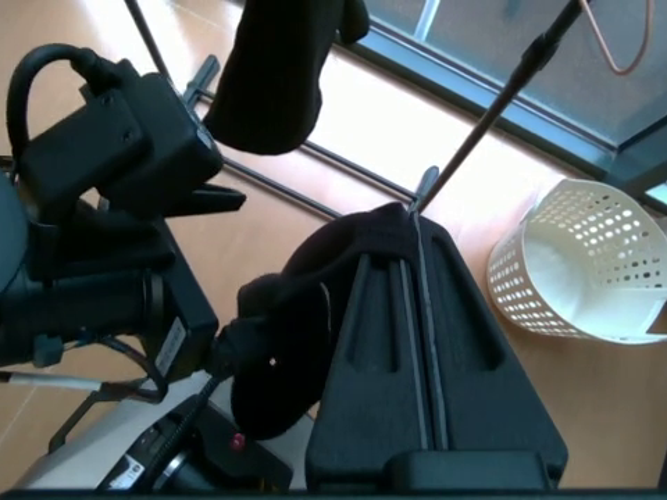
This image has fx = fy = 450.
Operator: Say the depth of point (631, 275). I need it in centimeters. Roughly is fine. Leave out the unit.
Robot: 117
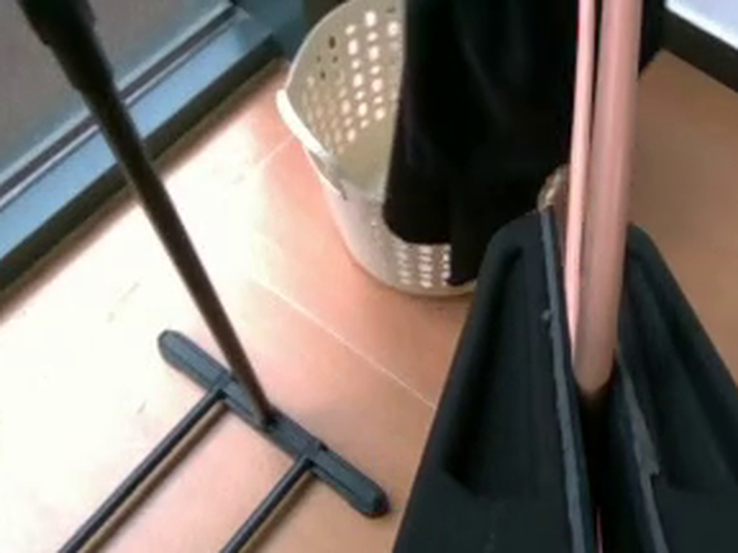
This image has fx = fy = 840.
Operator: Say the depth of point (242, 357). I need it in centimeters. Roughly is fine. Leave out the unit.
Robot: 100
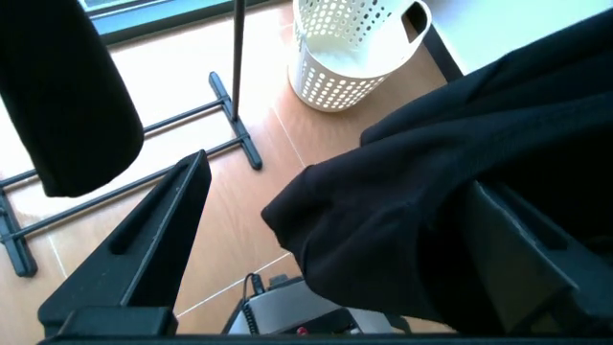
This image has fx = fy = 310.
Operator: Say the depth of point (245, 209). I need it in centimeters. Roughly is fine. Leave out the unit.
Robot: 112
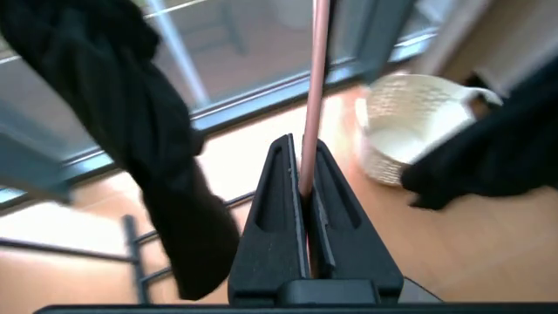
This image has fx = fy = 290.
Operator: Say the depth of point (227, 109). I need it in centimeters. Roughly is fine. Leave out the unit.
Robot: 140
